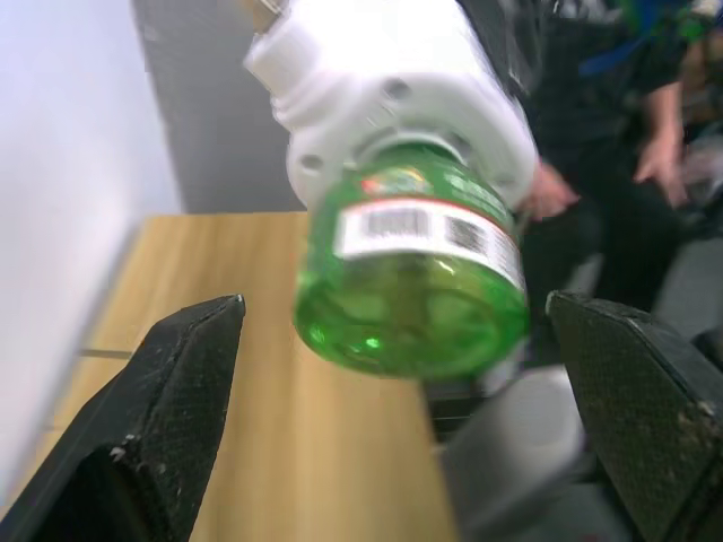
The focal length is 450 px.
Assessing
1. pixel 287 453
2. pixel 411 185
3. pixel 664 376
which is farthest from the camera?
pixel 287 453

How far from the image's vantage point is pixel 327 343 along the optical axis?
0.322ft

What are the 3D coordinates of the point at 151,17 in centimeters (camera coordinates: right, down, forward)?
(-28.1, -33.9, 59.6)

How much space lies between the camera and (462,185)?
0.306 ft

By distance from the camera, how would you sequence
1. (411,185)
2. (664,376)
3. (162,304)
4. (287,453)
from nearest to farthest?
(664,376) < (411,185) < (287,453) < (162,304)

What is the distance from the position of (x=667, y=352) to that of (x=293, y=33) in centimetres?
9.3

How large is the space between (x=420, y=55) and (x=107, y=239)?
0.500m

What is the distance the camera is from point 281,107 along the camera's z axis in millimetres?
105

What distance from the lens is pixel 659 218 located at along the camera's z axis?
0.925 metres

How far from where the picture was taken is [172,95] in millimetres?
662

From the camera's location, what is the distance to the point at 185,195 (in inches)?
30.21

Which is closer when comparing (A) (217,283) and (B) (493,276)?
(B) (493,276)

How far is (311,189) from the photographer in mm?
115

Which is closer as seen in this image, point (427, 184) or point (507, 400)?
point (427, 184)

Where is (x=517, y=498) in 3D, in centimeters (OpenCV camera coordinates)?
(13.4, 19.7, 37.6)

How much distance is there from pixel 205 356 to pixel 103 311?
422 mm

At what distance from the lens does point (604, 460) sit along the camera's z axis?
0.079 metres

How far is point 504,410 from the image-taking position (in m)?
0.397

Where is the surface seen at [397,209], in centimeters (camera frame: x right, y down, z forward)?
(0.7, -1.1, 8.5)

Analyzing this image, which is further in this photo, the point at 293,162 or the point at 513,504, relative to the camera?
the point at 513,504

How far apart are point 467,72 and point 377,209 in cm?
3.8

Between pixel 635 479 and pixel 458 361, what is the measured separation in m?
0.039

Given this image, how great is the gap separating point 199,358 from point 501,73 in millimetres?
90
